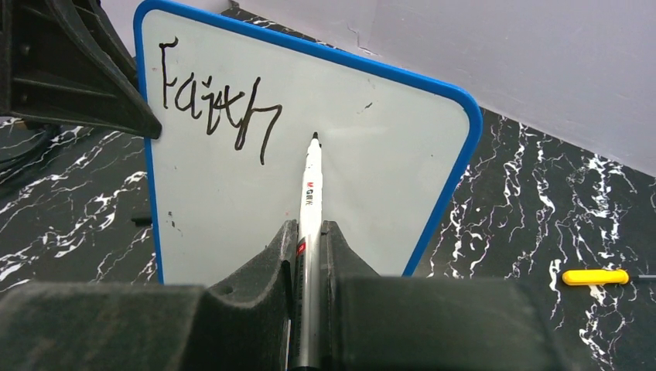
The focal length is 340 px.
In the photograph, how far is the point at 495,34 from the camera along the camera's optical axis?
0.58 meters

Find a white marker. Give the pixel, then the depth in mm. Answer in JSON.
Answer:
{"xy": [311, 185], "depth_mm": 159}

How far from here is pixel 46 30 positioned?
0.592 feet

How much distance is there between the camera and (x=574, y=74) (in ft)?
1.82

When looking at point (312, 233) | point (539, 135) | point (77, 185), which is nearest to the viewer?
point (312, 233)

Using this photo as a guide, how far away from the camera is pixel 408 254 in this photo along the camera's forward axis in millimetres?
216

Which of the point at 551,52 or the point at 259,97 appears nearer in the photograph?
the point at 259,97

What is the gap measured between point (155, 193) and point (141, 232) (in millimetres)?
196

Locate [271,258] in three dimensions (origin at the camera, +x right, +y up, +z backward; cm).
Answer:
(-1.7, -2.0, -9.8)

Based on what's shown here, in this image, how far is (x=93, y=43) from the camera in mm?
193

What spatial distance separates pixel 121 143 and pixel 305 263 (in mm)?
525

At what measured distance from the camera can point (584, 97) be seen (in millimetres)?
566

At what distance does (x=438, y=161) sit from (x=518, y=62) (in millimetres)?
540

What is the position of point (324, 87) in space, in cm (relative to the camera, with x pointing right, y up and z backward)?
(-0.2, 5.5, -18.1)

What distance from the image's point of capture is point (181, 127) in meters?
0.23

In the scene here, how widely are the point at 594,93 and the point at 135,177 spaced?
741mm

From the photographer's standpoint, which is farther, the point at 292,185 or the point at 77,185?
the point at 77,185

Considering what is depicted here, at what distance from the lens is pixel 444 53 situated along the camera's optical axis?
648 millimetres
